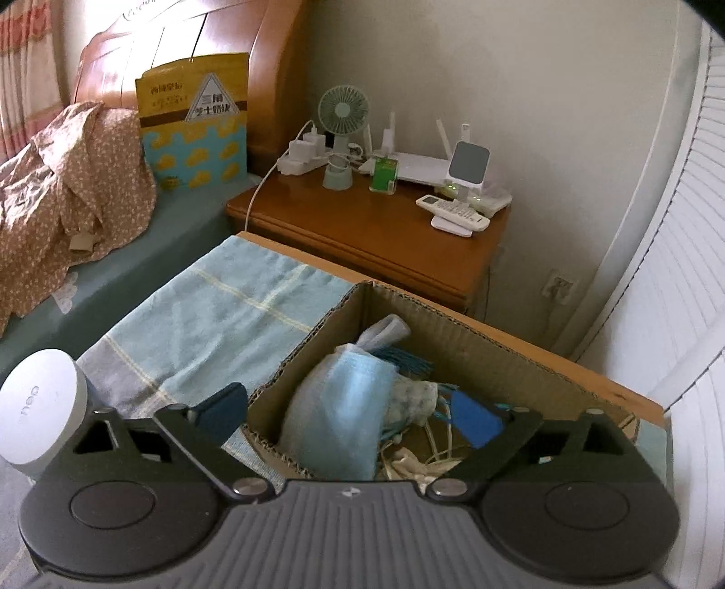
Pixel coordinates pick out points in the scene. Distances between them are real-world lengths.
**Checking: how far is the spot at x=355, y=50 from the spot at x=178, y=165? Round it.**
50 cm.

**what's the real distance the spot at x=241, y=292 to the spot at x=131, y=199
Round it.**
47 cm.

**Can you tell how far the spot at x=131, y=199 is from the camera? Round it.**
57 cm.

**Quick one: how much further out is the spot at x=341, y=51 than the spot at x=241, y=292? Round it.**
33 cm.

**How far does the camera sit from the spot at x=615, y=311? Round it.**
61 cm.

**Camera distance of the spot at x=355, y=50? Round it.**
65 cm.

